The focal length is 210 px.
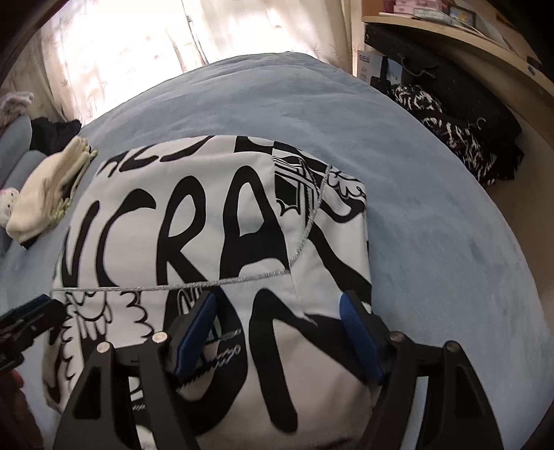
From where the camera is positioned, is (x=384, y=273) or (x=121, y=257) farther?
(x=384, y=273)

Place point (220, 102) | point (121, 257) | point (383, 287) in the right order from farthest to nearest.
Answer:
point (220, 102) > point (383, 287) > point (121, 257)

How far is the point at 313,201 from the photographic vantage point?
147 mm

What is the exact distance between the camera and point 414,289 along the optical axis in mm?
145

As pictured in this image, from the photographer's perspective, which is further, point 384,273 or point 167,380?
point 384,273

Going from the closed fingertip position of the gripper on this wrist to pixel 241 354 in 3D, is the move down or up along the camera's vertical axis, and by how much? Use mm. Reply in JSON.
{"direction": "down", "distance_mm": 21}

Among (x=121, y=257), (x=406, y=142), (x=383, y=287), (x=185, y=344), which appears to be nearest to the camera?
(x=185, y=344)

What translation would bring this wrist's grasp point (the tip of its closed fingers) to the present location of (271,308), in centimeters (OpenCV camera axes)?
(-0.4, 0.1, -2.2)

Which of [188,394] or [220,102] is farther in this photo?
[220,102]

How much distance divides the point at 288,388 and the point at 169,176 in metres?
0.170

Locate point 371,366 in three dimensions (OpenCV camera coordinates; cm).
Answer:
(3.7, 5.1, 6.7)

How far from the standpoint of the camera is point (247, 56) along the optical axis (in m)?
0.732

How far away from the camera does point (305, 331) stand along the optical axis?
0.325 ft

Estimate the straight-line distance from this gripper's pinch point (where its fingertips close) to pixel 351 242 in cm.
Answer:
6.0

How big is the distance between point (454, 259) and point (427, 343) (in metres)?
0.090

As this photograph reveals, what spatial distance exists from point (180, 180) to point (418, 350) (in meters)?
0.185

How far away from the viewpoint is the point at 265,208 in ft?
0.457

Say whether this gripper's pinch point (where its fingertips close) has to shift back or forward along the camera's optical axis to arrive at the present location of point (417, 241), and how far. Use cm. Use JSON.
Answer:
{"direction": "forward", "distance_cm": 4.0}

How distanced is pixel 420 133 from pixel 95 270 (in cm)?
47.2

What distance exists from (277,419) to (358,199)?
0.522ft

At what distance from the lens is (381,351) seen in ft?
0.216

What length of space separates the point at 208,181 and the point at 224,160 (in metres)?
0.024

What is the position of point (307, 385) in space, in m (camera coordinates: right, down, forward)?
(0.014, 0.068, 0.080)

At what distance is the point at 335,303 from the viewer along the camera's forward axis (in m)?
0.111

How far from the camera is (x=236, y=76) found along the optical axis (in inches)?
20.87

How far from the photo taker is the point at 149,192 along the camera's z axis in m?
0.150

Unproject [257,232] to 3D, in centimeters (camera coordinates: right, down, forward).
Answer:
(-1.2, -0.3, 13.3)
